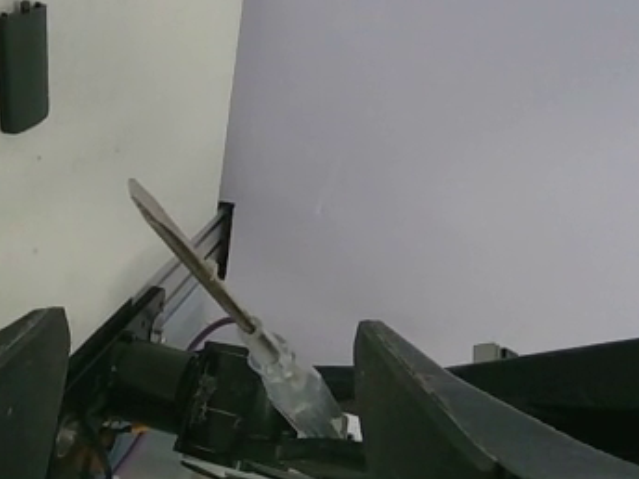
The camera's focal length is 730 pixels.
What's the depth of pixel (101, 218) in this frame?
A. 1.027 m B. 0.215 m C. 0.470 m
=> C. 0.470 m
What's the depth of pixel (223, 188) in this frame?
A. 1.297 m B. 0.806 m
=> B. 0.806 m
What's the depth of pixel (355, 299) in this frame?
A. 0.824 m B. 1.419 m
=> A. 0.824 m
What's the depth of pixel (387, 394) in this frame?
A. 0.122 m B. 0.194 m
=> A. 0.122 m
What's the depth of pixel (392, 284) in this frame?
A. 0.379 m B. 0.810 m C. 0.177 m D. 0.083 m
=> B. 0.810 m
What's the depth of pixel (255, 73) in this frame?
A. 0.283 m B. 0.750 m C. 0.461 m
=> B. 0.750 m
